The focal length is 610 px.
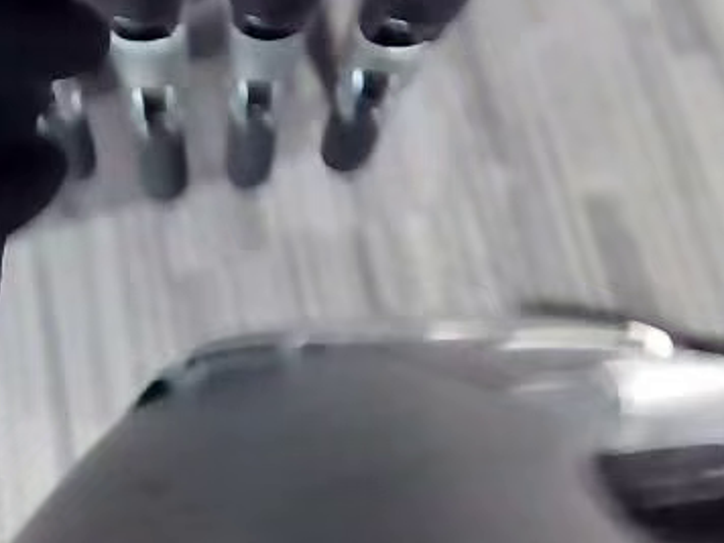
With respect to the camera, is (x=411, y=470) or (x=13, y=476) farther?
(x=13, y=476)

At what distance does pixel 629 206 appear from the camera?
66.6 centimetres

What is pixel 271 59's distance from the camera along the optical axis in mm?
147

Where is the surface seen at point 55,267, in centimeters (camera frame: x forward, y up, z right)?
(74.7, 0.6, -39.9)

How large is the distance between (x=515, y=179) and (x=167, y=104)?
0.588 m

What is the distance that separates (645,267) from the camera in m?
0.650

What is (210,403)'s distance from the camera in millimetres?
164

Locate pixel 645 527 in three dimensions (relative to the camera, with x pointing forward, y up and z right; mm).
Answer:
(221, -84, 91)

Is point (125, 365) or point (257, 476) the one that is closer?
point (257, 476)

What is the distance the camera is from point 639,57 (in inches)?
27.59

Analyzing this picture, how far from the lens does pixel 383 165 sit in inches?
28.02

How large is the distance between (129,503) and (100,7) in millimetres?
89

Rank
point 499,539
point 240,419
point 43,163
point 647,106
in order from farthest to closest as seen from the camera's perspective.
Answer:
1. point 647,106
2. point 240,419
3. point 499,539
4. point 43,163

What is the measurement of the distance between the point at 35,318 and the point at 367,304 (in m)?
0.432

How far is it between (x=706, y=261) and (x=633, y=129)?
5.84 inches

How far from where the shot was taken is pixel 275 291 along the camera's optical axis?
0.697 meters

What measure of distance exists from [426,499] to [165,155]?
4.16 inches

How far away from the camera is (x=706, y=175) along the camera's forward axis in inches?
26.11

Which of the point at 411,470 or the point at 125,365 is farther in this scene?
the point at 125,365

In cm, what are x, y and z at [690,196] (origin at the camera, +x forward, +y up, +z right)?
(66.1, 7.3, 31.0)

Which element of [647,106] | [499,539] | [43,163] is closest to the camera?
[43,163]

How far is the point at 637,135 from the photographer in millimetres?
682

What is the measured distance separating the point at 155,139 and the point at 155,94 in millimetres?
27
